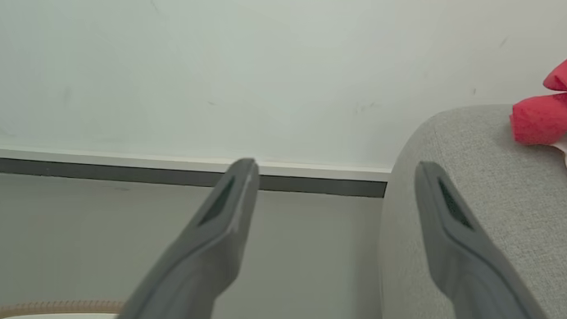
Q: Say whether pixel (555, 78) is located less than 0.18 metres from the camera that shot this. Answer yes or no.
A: no
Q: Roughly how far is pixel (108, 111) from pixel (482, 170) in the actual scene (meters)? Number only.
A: 0.711
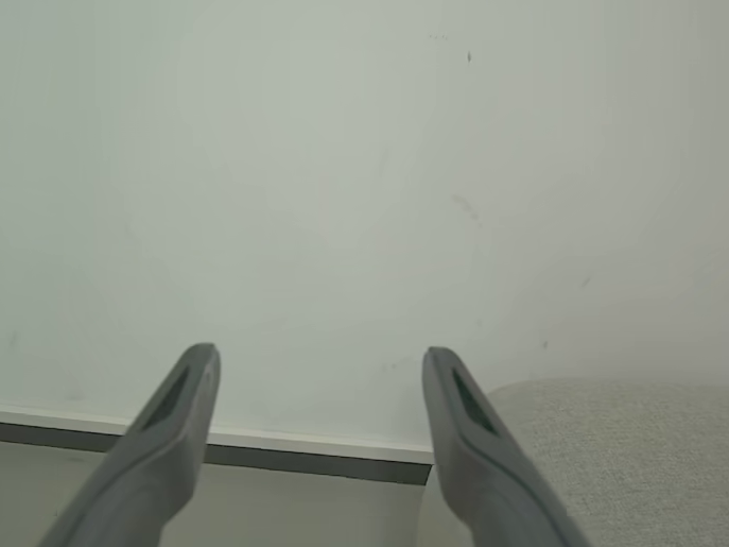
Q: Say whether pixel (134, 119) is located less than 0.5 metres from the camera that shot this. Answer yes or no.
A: no
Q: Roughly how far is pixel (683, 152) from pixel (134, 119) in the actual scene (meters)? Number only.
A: 0.635
